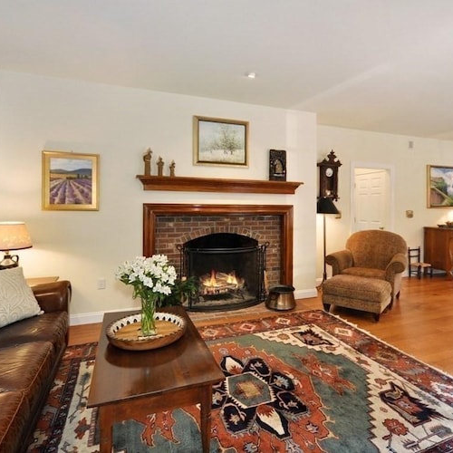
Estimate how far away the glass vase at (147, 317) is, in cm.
171.2
